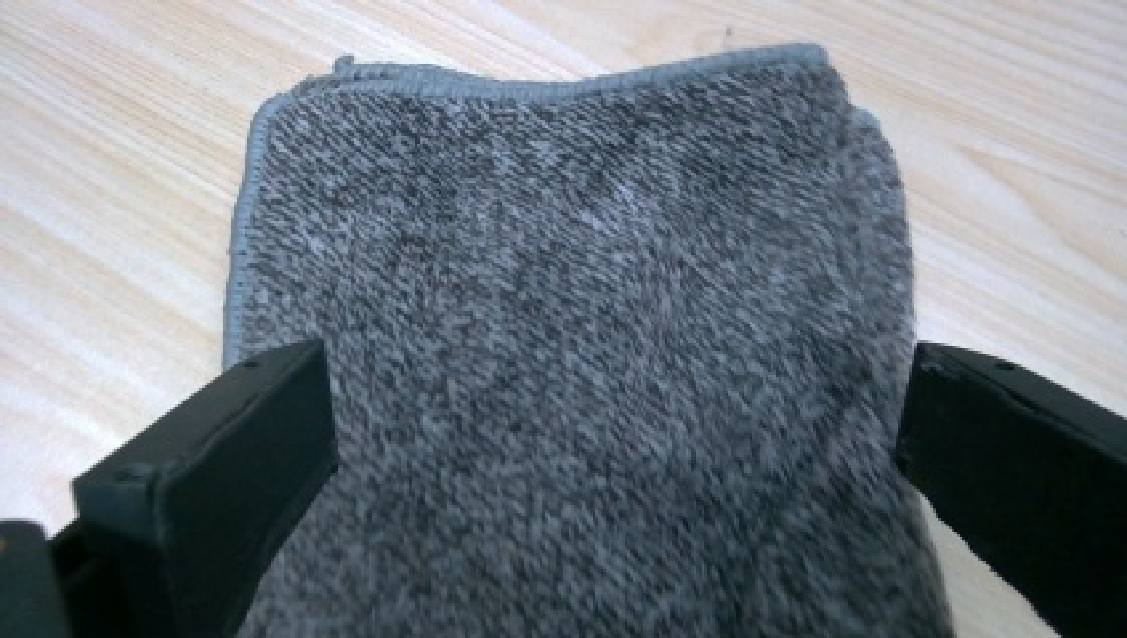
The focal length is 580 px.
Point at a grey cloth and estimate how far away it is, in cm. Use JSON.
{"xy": [586, 360], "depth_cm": 12.2}
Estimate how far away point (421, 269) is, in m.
0.130
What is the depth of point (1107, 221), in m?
0.156
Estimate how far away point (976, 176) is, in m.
0.161
